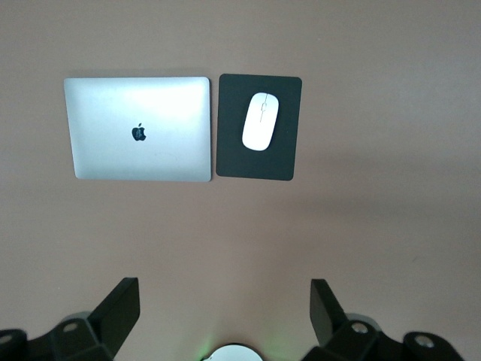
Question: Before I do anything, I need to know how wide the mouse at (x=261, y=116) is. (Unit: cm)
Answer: 6.0 cm.

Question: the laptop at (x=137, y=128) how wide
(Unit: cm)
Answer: 21.0 cm.

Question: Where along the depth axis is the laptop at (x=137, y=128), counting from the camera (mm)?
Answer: 607 mm.

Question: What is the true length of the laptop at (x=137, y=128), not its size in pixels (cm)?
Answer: 30.5 cm.

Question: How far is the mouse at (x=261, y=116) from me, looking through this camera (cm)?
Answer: 57.6 cm.

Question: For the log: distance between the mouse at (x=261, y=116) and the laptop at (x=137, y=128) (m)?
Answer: 0.258 m.

